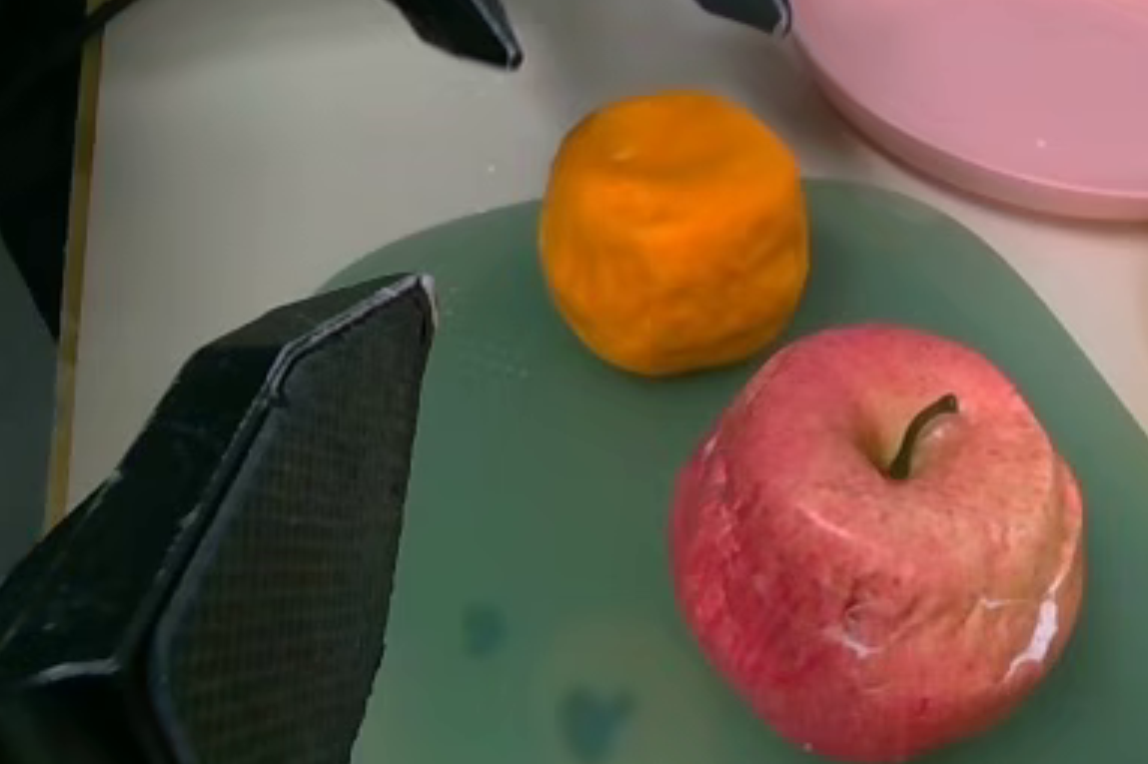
### Edge to edge, how wide is the lumpy orange-yellow toy fruit?
65 mm

### Grasp planning: width of the pink-red toy apple?
75 mm

### If you stretched a string from the lumpy orange-yellow toy fruit @ <675, 202> straight to the pink-red toy apple @ <876, 507>, how long would it be?
95 mm

### How far is the pink-red toy apple from me, looking through this camera?
202 mm

